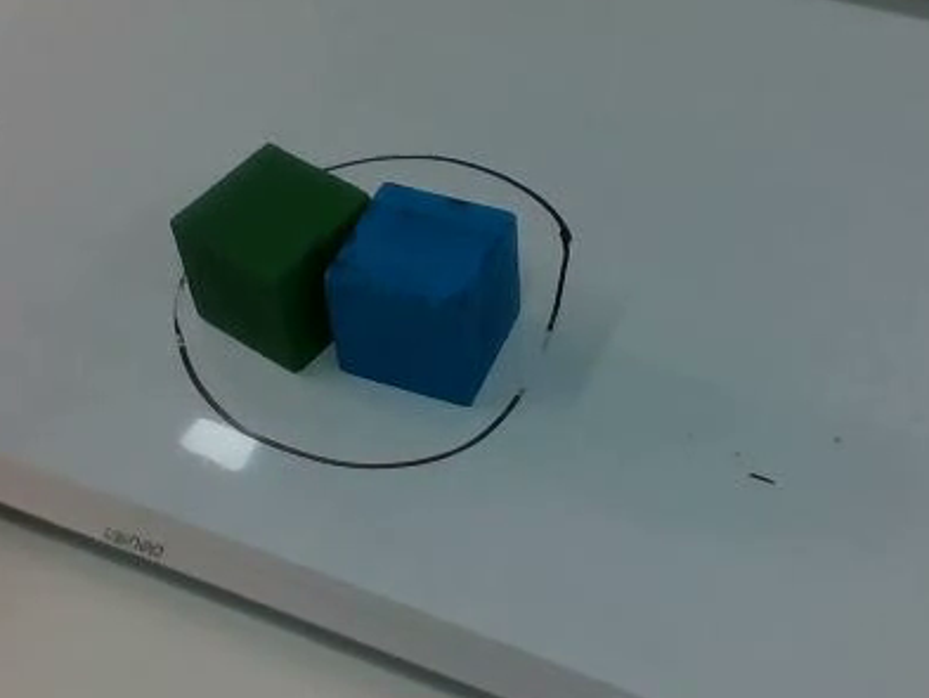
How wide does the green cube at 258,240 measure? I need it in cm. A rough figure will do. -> ~5cm
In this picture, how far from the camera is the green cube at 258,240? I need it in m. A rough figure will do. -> ~0.48m
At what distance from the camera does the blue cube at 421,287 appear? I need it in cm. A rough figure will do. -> ~45cm
